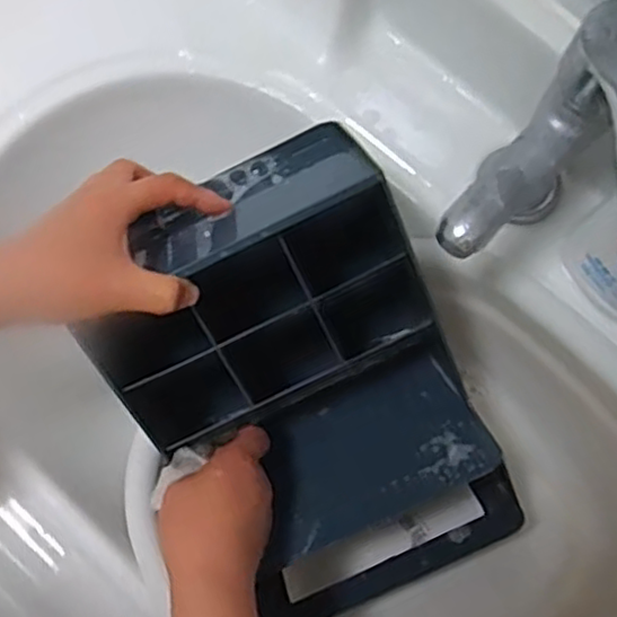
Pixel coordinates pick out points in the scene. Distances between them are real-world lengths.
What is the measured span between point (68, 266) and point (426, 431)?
237mm

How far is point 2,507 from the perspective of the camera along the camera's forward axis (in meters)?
0.439

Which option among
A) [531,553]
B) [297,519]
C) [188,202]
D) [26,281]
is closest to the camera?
[26,281]

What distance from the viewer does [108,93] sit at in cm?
52.6

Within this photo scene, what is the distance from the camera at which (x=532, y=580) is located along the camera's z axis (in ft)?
1.584

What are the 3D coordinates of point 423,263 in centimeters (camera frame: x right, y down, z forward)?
(8.2, -3.2, 53.0)

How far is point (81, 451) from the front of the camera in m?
0.489

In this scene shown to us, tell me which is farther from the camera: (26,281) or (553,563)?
(553,563)

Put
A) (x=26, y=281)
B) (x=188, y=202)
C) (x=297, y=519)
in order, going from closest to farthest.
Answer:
1. (x=26, y=281)
2. (x=188, y=202)
3. (x=297, y=519)

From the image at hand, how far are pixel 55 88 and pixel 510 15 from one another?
31.3 centimetres

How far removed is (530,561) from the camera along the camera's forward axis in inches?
19.32

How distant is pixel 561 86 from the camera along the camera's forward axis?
38.5 cm

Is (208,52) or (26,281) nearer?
(26,281)

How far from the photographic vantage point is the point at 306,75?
0.530 meters

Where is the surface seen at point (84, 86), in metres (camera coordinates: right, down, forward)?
(-0.161, -0.159, 0.522)

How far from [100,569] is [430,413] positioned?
0.226 meters

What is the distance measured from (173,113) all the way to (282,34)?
96 mm

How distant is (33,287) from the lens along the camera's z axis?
344 millimetres

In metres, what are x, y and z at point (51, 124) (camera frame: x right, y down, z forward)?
(-0.183, -0.131, 0.518)

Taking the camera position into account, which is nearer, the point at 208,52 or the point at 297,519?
the point at 297,519

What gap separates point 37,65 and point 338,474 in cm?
35.2

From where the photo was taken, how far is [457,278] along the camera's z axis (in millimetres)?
527

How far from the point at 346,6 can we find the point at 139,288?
10.83 inches
